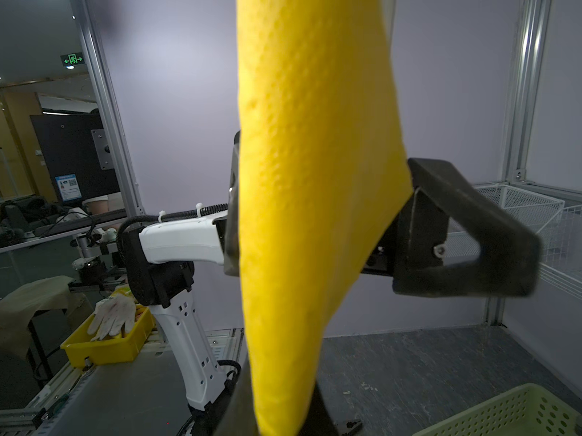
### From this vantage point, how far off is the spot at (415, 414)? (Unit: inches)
21.8 in.

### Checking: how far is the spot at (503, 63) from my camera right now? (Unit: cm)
61.4 cm.

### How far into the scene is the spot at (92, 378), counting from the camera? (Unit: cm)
66.8 cm.

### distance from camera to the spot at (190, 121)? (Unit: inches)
24.5 in.

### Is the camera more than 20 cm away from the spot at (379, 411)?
Yes.

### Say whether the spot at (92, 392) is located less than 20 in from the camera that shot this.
No.

